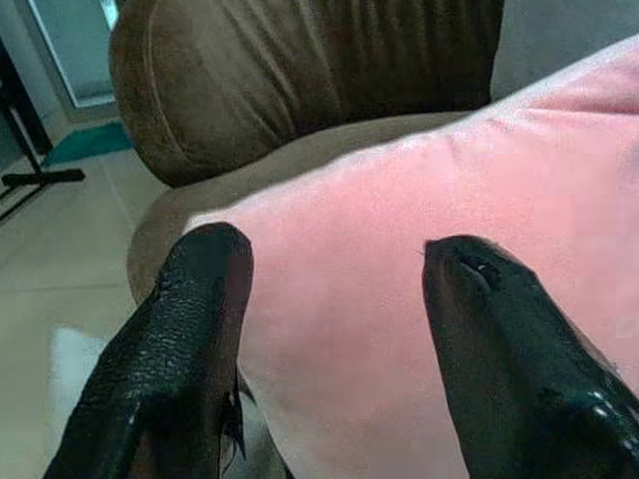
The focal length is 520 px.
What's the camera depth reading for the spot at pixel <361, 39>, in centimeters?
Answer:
It's 75.5 centimetres away.
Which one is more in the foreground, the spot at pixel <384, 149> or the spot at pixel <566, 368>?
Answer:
The spot at pixel <566, 368>, by the look of it.
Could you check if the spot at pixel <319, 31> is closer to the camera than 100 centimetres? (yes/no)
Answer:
yes
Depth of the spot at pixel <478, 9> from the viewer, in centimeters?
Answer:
Roughly 70.2 centimetres.
